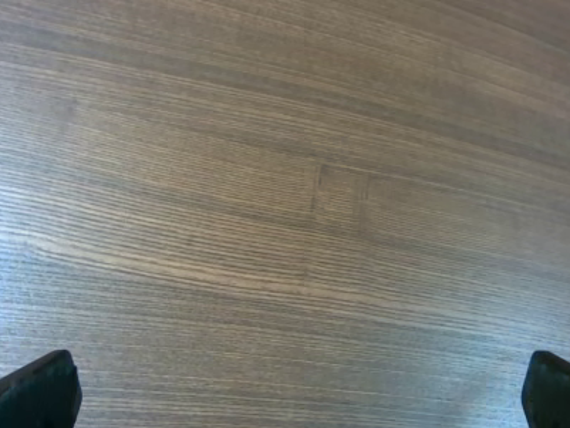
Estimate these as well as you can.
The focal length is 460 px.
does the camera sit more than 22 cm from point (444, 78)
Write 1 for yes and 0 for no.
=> 1
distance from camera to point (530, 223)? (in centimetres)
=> 36.3
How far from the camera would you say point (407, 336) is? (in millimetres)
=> 308
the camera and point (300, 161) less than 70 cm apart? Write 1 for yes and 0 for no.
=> 1
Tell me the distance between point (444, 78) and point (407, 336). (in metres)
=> 0.216
